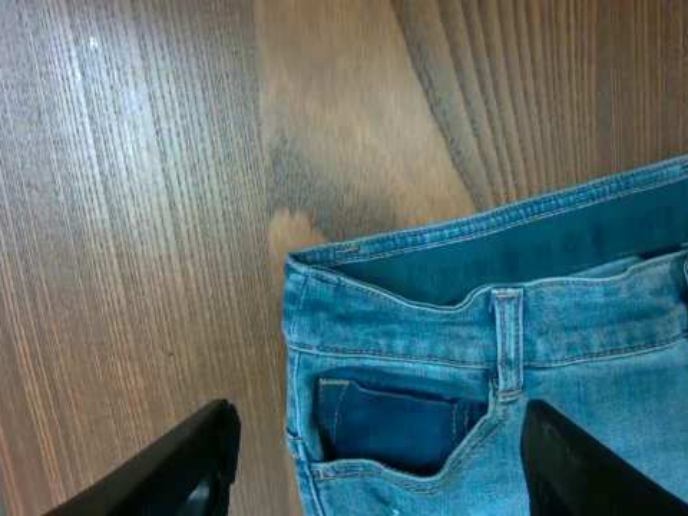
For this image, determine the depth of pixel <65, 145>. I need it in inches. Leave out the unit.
8.6
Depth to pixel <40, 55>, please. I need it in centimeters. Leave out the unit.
21.2
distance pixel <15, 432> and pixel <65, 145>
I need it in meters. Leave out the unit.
0.143
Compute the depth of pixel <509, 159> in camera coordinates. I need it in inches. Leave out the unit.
8.1
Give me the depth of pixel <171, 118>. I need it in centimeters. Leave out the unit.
21.3
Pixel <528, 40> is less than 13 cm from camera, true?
No
